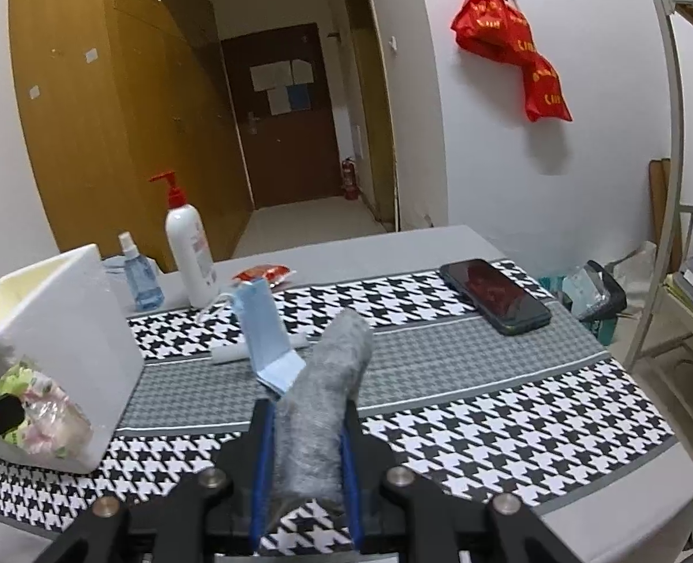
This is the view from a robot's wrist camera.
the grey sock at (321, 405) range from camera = 3.8 in
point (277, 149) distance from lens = 144.2 in
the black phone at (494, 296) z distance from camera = 15.7 in
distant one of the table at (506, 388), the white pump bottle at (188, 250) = The white pump bottle
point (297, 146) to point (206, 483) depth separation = 142.2 in
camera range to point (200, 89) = 90.1 in
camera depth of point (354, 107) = 120.6 in
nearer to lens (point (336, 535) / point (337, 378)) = Point (337, 378)
